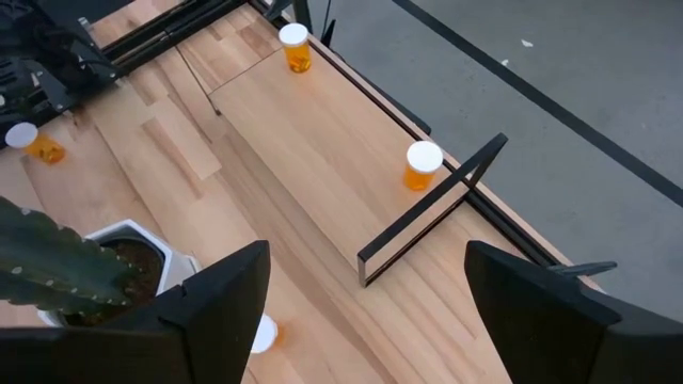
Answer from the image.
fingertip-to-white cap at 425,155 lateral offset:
Right by 99 mm.
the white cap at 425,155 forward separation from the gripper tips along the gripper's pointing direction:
331 mm.
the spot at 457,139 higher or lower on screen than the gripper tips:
Higher.
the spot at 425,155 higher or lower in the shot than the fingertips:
Higher.
